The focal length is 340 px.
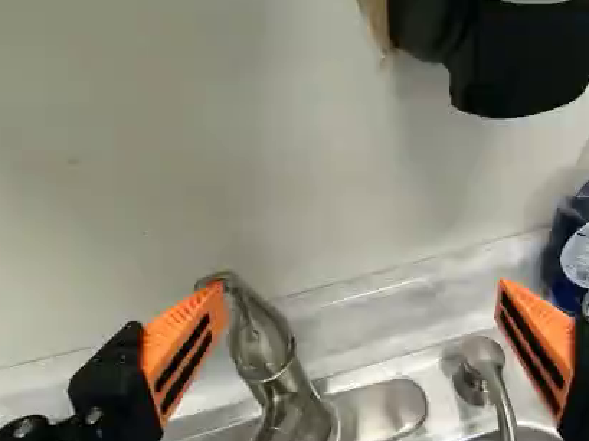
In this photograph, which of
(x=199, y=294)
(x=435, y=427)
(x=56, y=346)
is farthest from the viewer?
(x=56, y=346)

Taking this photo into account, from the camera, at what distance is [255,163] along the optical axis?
0.297 m

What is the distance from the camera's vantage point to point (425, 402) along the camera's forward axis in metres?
0.359

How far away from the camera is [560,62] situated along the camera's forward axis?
161mm

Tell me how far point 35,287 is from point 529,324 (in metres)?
0.399

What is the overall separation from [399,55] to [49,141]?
260mm

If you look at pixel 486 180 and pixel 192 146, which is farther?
pixel 486 180

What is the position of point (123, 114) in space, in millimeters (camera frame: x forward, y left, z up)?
(265, 118, 75)

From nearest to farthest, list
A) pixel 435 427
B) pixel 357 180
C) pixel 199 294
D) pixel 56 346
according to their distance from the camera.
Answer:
pixel 199 294
pixel 357 180
pixel 435 427
pixel 56 346

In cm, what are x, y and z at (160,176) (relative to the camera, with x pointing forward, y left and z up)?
(29.8, 10.4, 3.6)

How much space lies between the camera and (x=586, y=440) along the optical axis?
98mm

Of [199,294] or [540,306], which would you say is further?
[199,294]

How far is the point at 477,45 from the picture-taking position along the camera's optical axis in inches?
6.34

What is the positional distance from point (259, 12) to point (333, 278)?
272 millimetres

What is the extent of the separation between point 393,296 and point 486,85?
0.884ft

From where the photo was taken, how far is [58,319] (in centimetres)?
38.5

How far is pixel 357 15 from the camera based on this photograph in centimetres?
23.1

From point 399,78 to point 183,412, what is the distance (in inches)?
16.90

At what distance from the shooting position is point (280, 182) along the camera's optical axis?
31.1 centimetres

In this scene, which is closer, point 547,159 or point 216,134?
point 216,134

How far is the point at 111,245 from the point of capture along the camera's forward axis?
33.6 cm

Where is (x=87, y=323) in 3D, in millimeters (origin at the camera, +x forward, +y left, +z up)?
(394, 206, -104)

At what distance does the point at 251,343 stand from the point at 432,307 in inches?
9.69
